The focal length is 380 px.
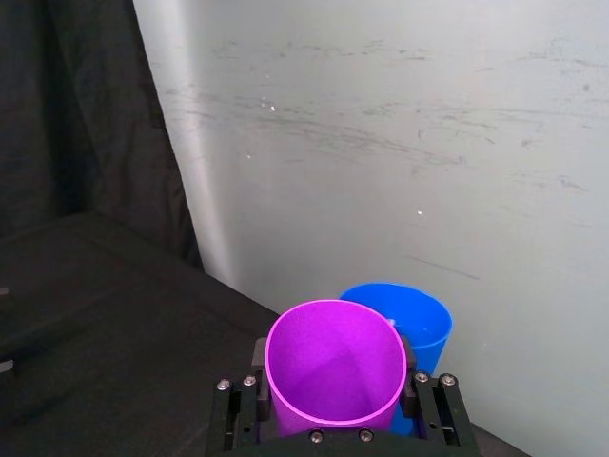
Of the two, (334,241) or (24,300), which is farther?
(334,241)

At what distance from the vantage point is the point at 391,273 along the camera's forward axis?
71.4 centimetres

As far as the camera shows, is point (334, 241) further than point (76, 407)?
Yes

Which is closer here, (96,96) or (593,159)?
(593,159)

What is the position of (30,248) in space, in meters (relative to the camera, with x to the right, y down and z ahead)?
(-0.475, 0.035, 0.646)

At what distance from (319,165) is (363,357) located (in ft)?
1.908

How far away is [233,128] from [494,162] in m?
0.544

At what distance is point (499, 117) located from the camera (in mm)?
492

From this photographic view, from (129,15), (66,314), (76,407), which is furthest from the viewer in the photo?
(129,15)

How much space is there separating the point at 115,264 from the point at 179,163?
44.4cm

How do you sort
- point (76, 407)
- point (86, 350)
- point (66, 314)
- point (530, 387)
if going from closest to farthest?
point (76, 407) → point (86, 350) → point (66, 314) → point (530, 387)

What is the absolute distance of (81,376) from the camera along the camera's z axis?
39.9 centimetres

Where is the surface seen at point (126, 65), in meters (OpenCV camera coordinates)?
(-0.366, -0.338, 0.765)

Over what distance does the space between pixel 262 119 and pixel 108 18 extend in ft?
1.145

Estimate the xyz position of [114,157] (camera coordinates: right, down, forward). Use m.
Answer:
(-0.417, -0.158, 0.822)

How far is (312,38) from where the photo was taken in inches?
24.53

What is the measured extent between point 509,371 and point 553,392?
66mm

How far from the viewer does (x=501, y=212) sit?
0.538 metres

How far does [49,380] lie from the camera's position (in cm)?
39.5

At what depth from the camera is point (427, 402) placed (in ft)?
0.436

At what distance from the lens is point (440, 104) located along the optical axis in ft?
1.749

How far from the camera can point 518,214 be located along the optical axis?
0.525 m

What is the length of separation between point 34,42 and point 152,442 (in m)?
0.690
